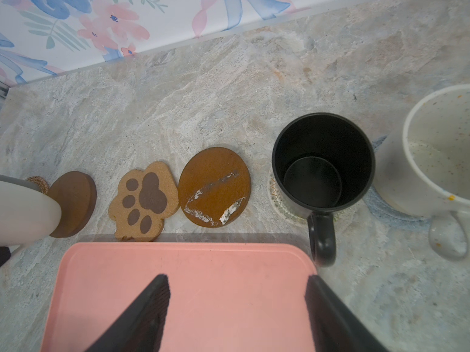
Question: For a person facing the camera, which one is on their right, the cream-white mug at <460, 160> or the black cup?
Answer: the black cup

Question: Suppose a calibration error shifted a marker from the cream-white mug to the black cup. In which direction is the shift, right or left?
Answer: left

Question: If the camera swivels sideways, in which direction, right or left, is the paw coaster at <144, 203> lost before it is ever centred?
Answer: right

